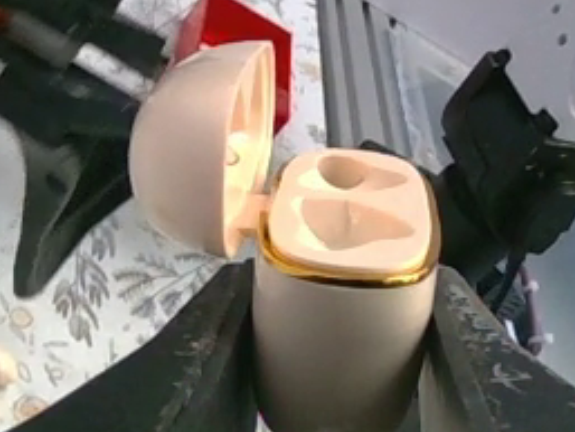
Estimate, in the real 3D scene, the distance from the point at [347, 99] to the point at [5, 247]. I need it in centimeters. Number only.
32.8
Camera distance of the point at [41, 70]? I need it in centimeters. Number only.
23.9
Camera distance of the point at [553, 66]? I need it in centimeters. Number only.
46.7
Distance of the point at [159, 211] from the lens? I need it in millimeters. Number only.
116
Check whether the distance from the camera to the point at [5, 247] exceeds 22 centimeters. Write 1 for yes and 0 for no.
1
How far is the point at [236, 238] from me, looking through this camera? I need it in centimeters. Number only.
12.1
